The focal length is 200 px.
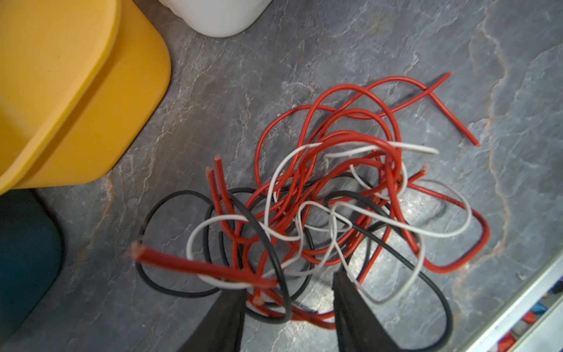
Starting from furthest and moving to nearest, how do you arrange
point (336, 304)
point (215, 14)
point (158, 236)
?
1. point (158, 236)
2. point (215, 14)
3. point (336, 304)

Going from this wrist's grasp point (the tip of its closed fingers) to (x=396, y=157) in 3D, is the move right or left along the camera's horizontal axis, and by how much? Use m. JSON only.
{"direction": "right", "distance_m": 0.049}

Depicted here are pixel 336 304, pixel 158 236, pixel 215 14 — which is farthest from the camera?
pixel 158 236

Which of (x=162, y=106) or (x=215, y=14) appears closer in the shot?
(x=215, y=14)

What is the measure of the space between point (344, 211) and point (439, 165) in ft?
0.25

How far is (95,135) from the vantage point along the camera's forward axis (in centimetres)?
13.5

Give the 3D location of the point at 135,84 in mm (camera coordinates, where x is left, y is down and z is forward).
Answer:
(104, -57, 137)

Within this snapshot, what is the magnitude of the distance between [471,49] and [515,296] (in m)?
0.17

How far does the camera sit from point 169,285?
0.16 m

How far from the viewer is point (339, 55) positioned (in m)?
0.16

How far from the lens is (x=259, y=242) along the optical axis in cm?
15.6

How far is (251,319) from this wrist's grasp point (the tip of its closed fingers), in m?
0.08

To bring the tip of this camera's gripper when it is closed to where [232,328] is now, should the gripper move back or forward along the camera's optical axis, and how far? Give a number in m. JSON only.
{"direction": "back", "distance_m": 0.018}

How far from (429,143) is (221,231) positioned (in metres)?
0.17

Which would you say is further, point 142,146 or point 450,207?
point 142,146

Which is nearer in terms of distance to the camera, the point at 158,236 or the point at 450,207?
the point at 450,207

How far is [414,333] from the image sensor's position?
0.14 meters

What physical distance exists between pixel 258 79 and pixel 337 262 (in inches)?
5.74

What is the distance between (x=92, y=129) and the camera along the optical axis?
13.0 cm

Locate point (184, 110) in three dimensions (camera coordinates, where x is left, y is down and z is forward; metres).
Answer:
(0.087, -0.051, 0.170)

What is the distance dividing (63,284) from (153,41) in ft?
0.69

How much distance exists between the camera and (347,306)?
0.07 metres

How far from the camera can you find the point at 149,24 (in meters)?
0.14

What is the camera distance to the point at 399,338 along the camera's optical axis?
5.53 inches

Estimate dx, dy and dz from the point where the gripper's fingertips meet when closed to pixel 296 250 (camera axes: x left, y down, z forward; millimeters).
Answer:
(-8, 0, 47)

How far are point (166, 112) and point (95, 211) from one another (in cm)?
10.3

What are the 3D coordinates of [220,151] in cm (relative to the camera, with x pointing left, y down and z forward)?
(5.4, -1.7, 16.4)
